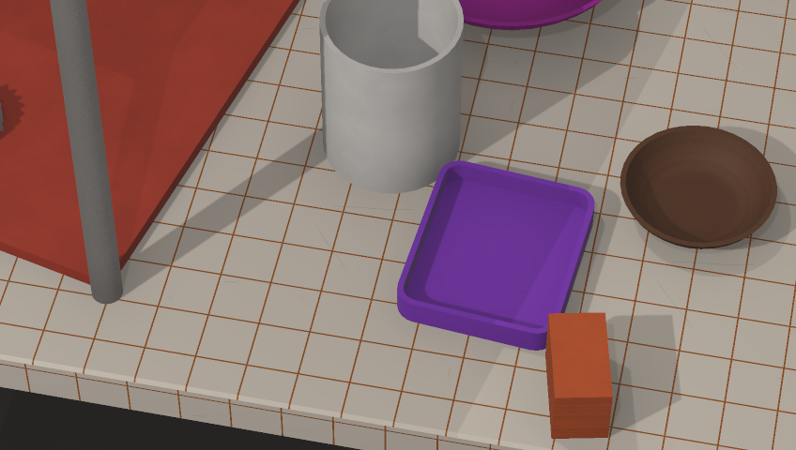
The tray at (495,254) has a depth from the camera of 5 feet.
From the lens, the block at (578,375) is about 4 feet away.
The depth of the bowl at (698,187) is 5 feet.
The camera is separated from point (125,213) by 5 feet.
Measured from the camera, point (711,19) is 5 feet away.
